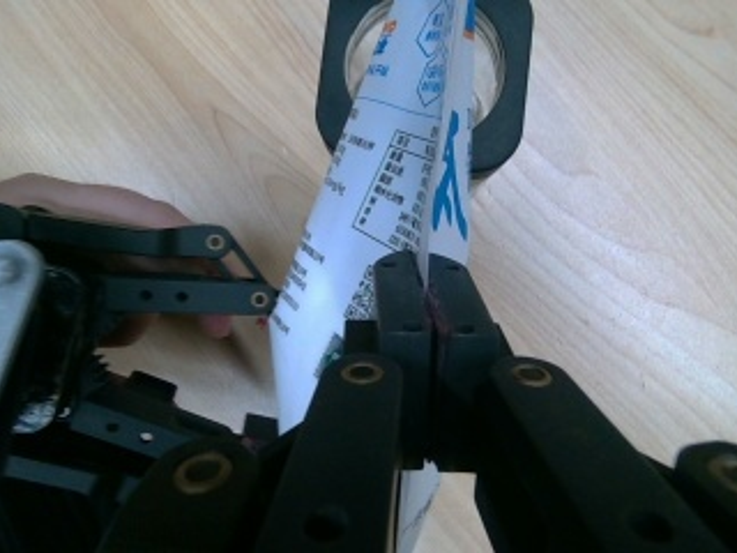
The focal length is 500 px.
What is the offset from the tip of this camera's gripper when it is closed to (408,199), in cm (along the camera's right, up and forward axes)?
(0.0, 2.6, 1.5)

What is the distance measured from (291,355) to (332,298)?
0.076 ft

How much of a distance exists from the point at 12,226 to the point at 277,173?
136 millimetres

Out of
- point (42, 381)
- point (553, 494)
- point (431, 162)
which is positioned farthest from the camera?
point (42, 381)

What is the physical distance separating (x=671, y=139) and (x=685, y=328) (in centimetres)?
9.7

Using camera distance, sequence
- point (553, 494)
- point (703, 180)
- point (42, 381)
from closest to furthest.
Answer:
point (553, 494) < point (42, 381) < point (703, 180)

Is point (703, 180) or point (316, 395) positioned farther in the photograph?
point (703, 180)

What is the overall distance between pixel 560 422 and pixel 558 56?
247 millimetres

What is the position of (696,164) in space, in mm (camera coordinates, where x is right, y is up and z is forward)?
(168, 57, 252)

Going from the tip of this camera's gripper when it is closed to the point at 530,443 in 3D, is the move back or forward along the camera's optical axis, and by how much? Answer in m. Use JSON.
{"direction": "back", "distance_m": 0.052}

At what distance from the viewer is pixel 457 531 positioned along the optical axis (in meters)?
0.247

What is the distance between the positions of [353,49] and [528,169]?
11.9cm

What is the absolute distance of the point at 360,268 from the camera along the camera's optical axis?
0.133 m

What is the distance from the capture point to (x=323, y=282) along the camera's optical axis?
0.141 meters

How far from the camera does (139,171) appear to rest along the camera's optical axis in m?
0.262

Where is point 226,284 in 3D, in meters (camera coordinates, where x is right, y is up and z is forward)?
(-0.044, -0.003, 0.155)

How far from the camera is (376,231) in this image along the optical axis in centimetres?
13.2

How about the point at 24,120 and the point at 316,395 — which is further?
the point at 24,120

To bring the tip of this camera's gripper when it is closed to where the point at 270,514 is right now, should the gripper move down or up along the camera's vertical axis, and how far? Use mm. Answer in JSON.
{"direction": "down", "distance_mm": 17}

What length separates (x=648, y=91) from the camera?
0.255m

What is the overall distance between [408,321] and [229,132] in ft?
0.695

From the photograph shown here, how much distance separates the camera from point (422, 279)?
0.104m

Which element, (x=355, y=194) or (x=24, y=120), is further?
(x=24, y=120)

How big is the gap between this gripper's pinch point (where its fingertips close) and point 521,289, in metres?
0.155

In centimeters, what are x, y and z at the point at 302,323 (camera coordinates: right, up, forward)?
(-1.9, -1.4, 14.5)

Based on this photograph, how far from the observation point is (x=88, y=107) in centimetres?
26.5

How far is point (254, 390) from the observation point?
254 mm
